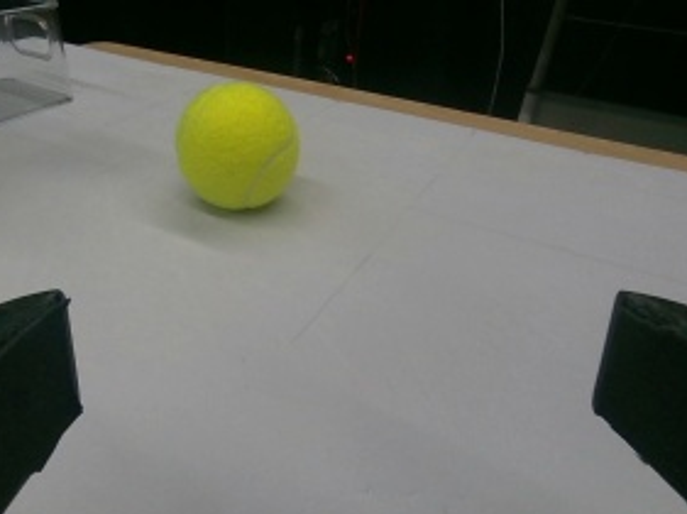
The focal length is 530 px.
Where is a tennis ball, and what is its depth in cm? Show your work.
Pixel: (238, 128)
Edges: (237, 81), (237, 209)
Apparent size = 209 - 81 = 128 px
True size ≈ 6.4 cm
Distance = focal length * true size / apparent size = 530 * 6.4 / 128 = 26.5 cm
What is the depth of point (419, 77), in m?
1.684
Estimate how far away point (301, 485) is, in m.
0.163
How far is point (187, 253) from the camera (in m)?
0.262
